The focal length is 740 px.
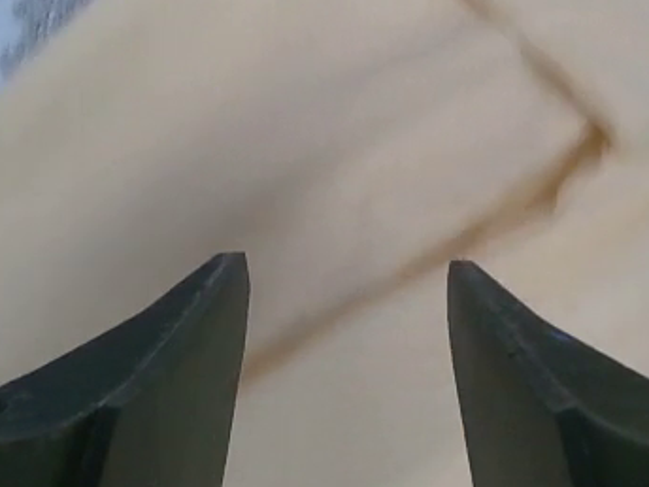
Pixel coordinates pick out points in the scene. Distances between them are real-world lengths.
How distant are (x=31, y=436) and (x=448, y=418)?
0.189m

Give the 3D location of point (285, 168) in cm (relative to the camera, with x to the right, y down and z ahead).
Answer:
(-1.1, -2.3, 22.2)

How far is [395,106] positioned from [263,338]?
0.081 meters

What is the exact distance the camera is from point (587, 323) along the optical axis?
22.5 cm

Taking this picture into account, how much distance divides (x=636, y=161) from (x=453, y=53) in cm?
6.3

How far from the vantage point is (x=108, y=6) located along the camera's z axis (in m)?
0.214

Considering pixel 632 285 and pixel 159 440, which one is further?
pixel 632 285

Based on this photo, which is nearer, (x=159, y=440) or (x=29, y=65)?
(x=159, y=440)

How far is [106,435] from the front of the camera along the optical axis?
0.070m

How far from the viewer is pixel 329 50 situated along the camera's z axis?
0.703ft

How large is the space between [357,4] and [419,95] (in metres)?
0.032

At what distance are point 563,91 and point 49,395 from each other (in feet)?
0.578

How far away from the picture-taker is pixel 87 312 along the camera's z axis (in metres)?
0.236

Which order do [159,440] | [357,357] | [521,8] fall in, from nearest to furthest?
[159,440] → [521,8] → [357,357]

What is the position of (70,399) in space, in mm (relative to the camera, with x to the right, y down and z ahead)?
(-27, 16, 80)

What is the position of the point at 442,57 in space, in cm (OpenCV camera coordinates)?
(3.5, -5.5, 21.3)

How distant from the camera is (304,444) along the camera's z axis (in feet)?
0.785

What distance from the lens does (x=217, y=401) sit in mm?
125

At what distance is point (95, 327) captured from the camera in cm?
23.7

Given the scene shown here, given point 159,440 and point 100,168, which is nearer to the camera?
point 159,440

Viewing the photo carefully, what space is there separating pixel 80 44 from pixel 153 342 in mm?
147

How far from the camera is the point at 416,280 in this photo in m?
0.225

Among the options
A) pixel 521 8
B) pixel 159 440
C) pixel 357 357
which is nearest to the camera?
pixel 159 440
